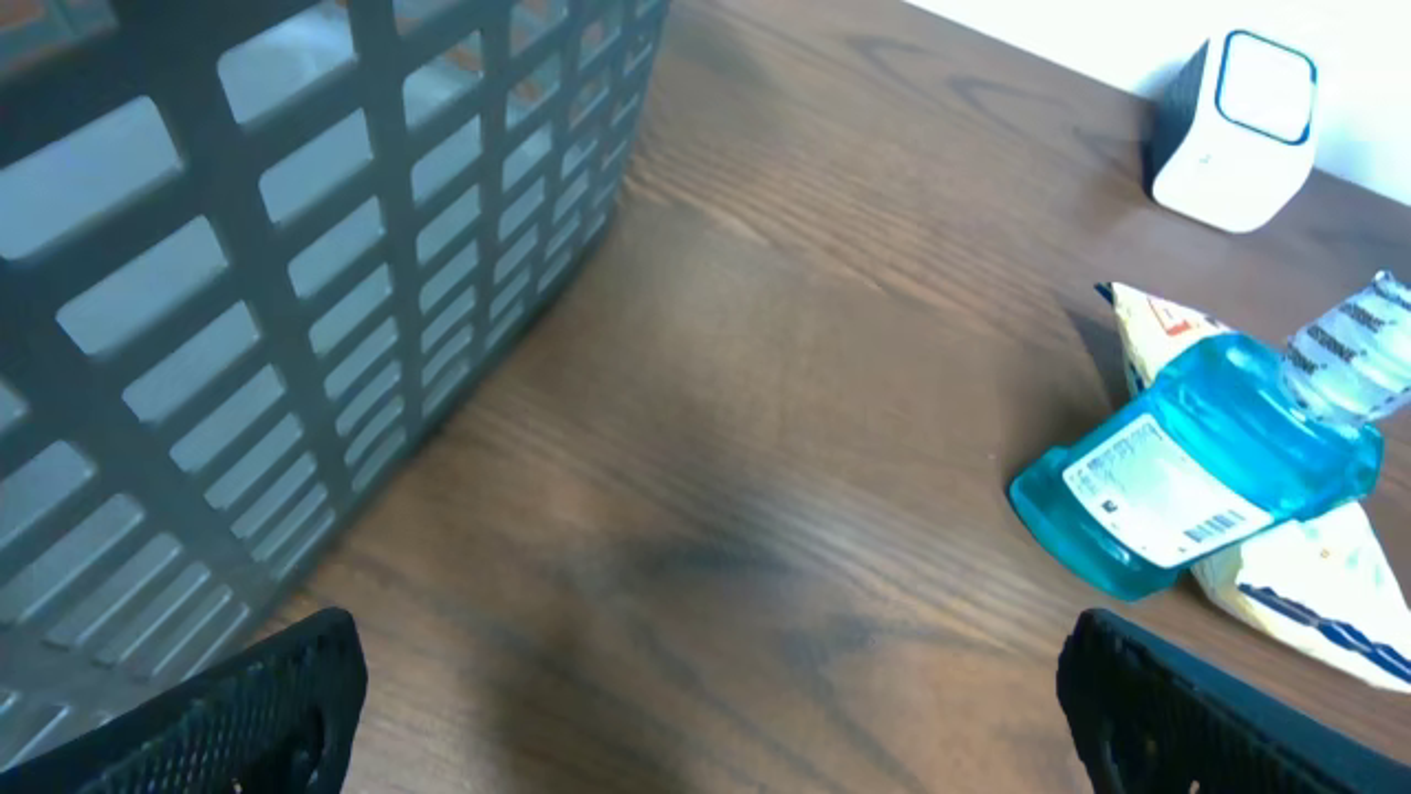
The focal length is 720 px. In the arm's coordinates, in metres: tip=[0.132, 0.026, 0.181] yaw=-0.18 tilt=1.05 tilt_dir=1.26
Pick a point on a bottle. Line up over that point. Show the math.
Bottle: at (1242, 448)
Spot straight below the gripper: (583, 784)
Error right in the picture ≈ 0.215 m
Error up in the picture ≈ 0.103 m
Picture right, in the arm's axes = (cos(yaw), sin(yaw)) = (cos(-0.18), sin(-0.18)) = (0.984, -0.179)
Picture up, in the arm's axes = (-sin(yaw), cos(yaw)) = (0.179, 0.984)
Move = error right × picture right + error up × picture up = 0.215 × (0.984, -0.179) + 0.103 × (0.179, 0.984) = (0.230, 0.063) m
Goal = tip + move = (0.132, 0.026) + (0.230, 0.063) = (0.362, 0.089) m
Length of the move = √(0.230² + 0.063²) = 0.238 m
Lined up already (within 0.02 m)? 0.238 ≥ 0.02, so no
